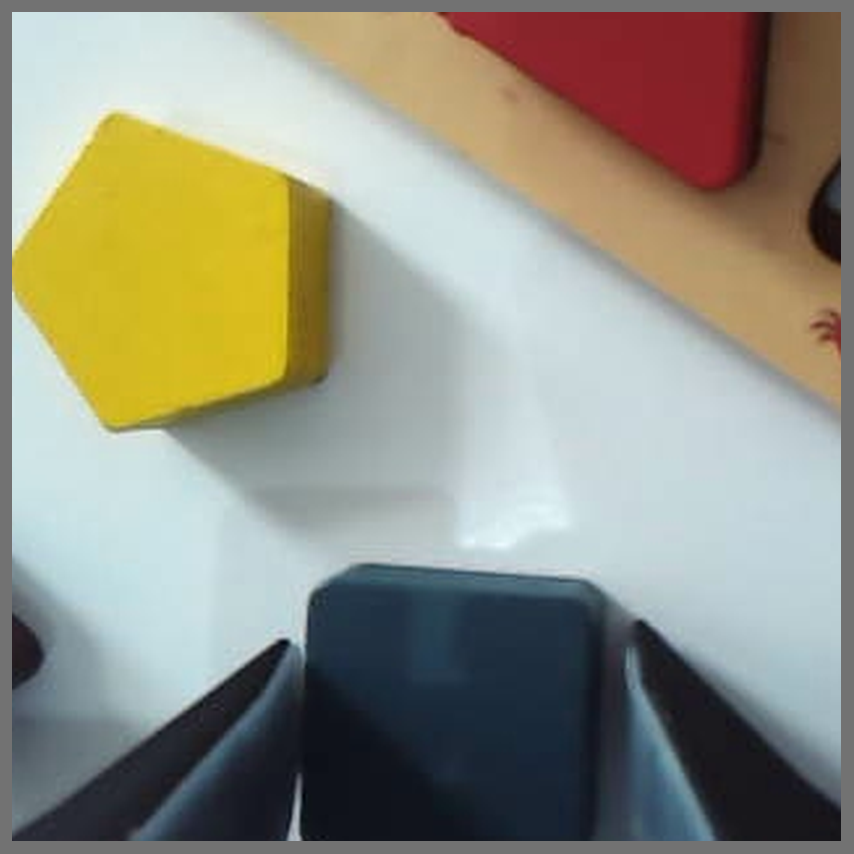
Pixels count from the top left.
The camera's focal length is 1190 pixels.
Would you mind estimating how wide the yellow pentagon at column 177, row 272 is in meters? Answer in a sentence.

The real width of the yellow pentagon at column 177, row 272 is roughly 0.04 metres.

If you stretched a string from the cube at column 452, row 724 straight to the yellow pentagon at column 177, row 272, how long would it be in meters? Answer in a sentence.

As the crow flies, the cube at column 452, row 724 to the yellow pentagon at column 177, row 272 is 0.06 metres.

